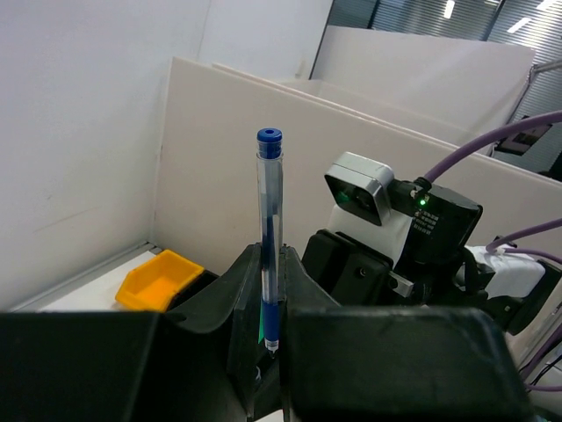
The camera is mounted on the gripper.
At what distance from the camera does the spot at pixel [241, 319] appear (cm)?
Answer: 7.5 centimeters.
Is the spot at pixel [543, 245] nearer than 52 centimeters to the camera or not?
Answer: No
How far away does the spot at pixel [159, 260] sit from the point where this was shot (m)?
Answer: It's roughly 0.888 meters from the lens.
